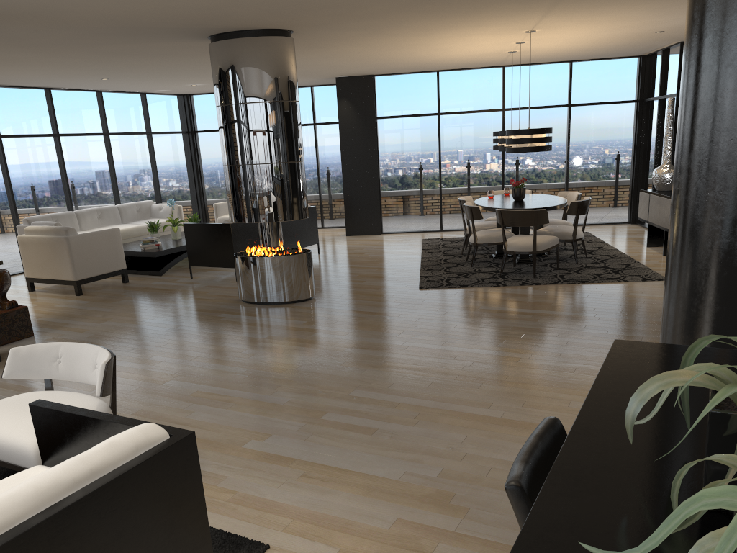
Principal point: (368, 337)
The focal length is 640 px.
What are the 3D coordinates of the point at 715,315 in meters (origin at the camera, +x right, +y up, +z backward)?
(1.36, 0.09, -2.50)

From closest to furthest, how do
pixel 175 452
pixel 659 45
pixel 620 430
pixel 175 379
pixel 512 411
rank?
pixel 620 430
pixel 175 452
pixel 512 411
pixel 175 379
pixel 659 45

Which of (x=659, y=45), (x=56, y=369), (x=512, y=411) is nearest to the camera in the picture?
(x=56, y=369)

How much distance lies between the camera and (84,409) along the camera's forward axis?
2366 millimetres

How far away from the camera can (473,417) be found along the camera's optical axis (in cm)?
386

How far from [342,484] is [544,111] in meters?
9.45

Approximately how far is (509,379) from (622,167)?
8.03 meters

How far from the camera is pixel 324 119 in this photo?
12413 mm

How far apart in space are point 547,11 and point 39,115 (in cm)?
785

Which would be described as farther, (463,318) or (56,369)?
(463,318)

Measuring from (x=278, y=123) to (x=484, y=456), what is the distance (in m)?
4.36

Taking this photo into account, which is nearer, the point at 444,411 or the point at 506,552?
the point at 506,552

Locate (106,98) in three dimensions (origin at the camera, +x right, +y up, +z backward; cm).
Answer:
(-452, 413, -1097)

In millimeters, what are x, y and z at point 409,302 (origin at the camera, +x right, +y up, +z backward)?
(435, 364, -6683)

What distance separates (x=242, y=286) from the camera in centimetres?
701

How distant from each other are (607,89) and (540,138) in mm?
4297

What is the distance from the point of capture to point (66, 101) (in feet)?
33.8

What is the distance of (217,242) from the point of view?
27.1ft

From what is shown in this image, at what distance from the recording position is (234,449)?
3638mm

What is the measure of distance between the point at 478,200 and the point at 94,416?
24.3 feet

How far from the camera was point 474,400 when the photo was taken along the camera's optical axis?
13.5ft

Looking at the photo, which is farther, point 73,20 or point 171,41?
point 171,41

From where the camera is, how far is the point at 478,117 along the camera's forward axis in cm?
1099
